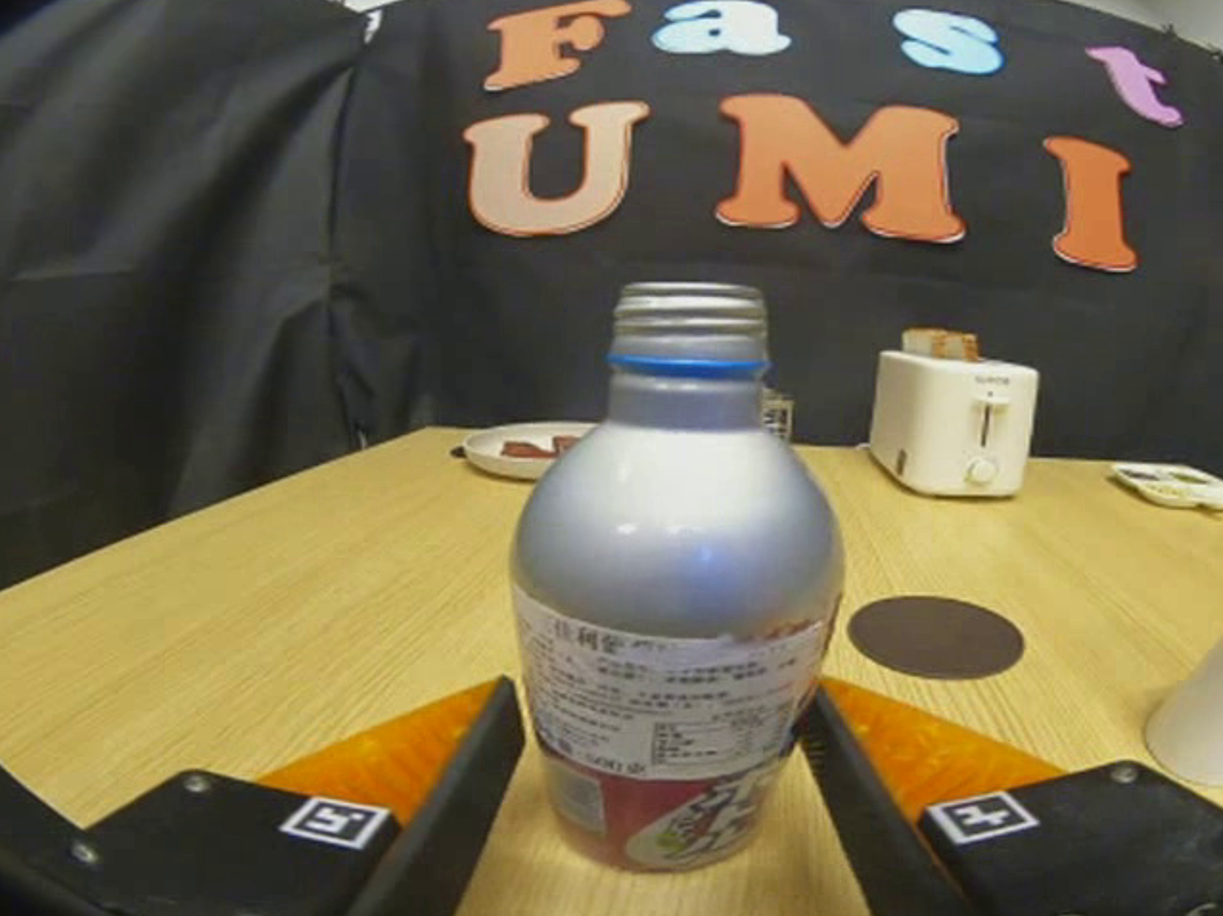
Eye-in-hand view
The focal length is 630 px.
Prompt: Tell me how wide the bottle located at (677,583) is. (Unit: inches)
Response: About 2.6 inches

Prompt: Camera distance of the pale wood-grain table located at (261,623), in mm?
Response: About 300 millimetres

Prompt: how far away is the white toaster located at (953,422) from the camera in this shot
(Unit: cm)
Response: About 52.6 centimetres

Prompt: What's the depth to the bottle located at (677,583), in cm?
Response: About 10.9 centimetres

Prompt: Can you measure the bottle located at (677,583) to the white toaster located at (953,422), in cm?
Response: About 51.0 centimetres

